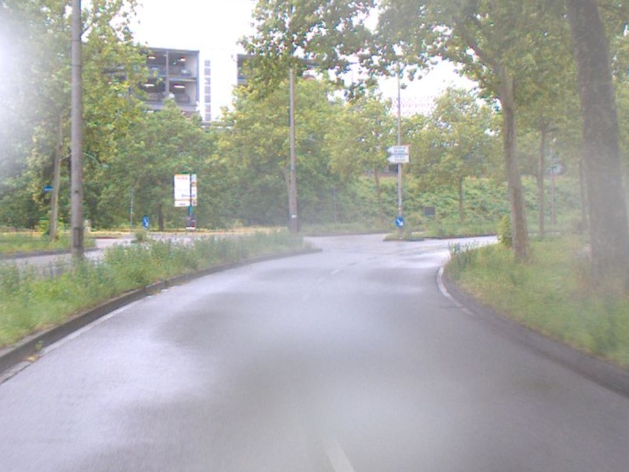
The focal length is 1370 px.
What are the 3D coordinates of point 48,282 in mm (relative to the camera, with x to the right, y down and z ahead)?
(-4466, 753, 22790)

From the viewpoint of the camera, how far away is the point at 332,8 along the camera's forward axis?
35.7 meters

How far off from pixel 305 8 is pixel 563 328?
19484 millimetres

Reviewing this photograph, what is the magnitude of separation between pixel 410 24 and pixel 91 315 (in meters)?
22.9

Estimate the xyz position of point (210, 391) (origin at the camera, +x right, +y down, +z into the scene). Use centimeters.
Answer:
(-91, 129, 1195)

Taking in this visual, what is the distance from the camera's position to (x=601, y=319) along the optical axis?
58.6 feet

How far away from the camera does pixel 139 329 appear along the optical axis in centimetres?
1848

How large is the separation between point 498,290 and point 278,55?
15370 mm

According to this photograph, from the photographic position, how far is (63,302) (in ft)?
61.5

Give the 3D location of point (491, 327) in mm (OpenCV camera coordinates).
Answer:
(2526, 1251, 20037)

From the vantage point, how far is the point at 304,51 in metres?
38.3

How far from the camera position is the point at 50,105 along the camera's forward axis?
5725cm

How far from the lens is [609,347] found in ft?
49.4

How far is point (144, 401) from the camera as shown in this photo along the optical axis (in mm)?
11220

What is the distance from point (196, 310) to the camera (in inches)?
869
